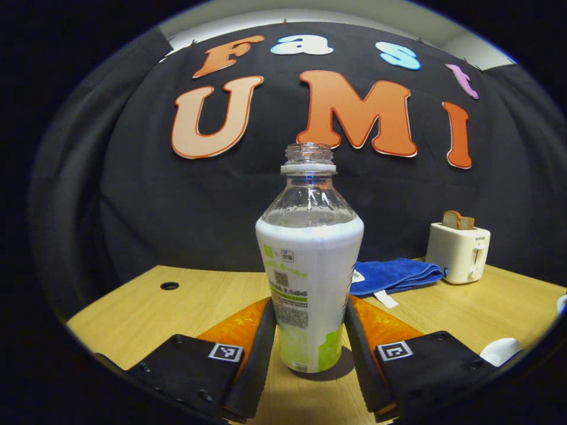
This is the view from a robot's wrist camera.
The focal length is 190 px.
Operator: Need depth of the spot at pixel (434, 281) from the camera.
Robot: 32.0cm
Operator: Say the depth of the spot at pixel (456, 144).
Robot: 39.3cm
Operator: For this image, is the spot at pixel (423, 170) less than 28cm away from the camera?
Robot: no
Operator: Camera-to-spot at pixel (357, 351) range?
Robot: 7.0cm
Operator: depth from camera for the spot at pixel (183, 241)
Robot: 51.4cm
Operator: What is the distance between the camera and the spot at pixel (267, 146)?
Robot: 45.4cm
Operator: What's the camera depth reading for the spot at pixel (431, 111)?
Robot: 38.4cm
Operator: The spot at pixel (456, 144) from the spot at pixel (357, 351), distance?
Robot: 72.4cm
